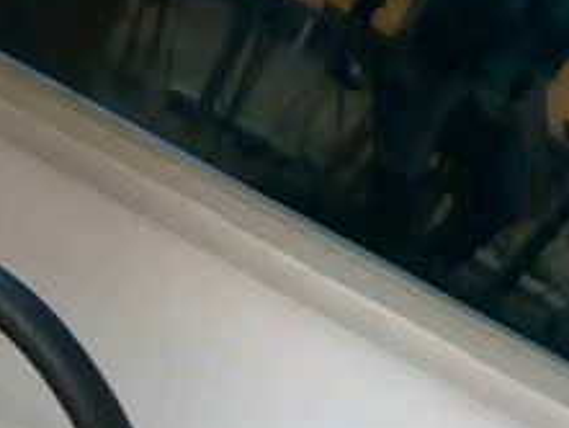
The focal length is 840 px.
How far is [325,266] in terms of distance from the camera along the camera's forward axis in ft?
1.799

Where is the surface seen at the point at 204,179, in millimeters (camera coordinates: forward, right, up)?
(554, -54, 22)

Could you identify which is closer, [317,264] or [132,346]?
[317,264]

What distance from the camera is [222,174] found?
1.859 feet

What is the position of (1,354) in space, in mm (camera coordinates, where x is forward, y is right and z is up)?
(634, -224, -110)

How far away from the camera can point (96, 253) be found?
0.573 meters

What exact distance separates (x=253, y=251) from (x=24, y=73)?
19.5 cm

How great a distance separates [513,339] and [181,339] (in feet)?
0.732

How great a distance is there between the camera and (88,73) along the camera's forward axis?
0.584m

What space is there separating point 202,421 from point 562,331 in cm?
26.4

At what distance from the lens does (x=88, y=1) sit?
56.3cm

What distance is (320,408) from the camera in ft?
1.944

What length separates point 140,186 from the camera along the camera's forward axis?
54.3 centimetres

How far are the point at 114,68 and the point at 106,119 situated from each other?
4.0 cm

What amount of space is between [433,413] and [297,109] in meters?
0.224

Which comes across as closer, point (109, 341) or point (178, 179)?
point (178, 179)

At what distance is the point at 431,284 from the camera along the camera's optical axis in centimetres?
61.1

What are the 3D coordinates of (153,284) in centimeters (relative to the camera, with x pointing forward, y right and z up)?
(57.6, -9.2, -4.9)

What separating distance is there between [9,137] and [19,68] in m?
0.049

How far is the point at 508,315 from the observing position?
2.001 ft
